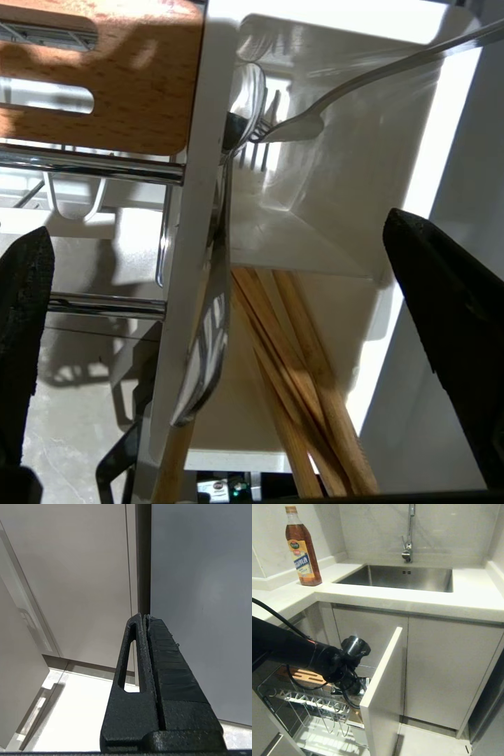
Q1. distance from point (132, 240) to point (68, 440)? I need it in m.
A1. approximately 0.420 metres

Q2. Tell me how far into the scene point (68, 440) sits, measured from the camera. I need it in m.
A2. approximately 0.814 metres

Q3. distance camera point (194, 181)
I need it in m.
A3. approximately 0.123 metres

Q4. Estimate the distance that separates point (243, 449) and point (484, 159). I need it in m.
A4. approximately 0.132 metres

